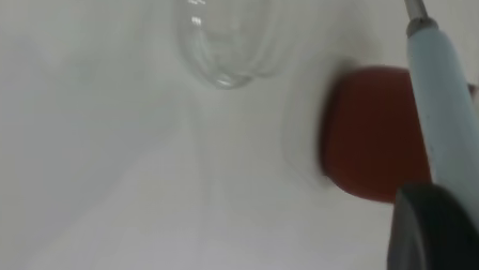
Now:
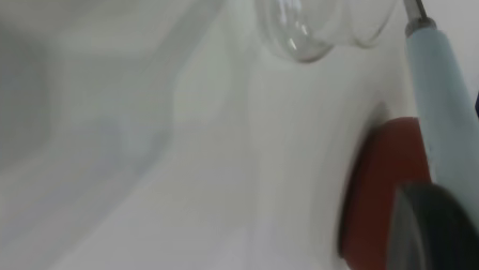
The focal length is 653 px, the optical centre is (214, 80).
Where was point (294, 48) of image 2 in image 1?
[225, 84]
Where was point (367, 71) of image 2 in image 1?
[310, 56]
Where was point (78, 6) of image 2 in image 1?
[68, 149]
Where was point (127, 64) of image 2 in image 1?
[104, 159]
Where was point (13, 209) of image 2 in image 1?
[60, 250]
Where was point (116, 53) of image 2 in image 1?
[95, 157]
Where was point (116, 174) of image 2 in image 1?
[113, 212]
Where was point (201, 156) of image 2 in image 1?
[170, 178]
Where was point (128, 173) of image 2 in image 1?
[121, 208]
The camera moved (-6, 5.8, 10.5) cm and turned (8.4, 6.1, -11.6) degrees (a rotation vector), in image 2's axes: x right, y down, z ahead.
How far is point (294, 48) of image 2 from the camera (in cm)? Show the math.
Same point in image 1: (225, 84)
Lens distortion: small
With the camera's turn undone = (225, 84) rotated by (-8.4, -6.1, 11.6) degrees = (145, 175)
Disparity in x = 145 − 294 = -149 px
Pixels from centre = 145 − 214 = -69 px
Depth = (focal length × move right − pixels from centre × move ahead) ÷ disparity = (653 × (-6) − (-69) × 10.5) ÷ (-149) = (-3918 − (-724.5)) ÷ (-149) = -3193.5 ÷ (-149) = 21.4 cm
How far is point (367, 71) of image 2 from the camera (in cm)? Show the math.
Same point in image 1: (310, 56)
Lens distortion: small
With the camera's turn undone = (310, 56) rotated by (-8.4, -6.1, 11.6) degrees = (234, 164)
Disparity in x = 234 − 367 = -133 px
Pixels from centre = 234 − 214 = 20 px
Depth = (focal length × move right − pixels from centre × move ahead) ÷ disparity = (653 × (-6) − 20 × 10.5) ÷ (-133) = (-3918 − 210) ÷ (-133) = -4128 ÷ (-133) = 31.0 cm
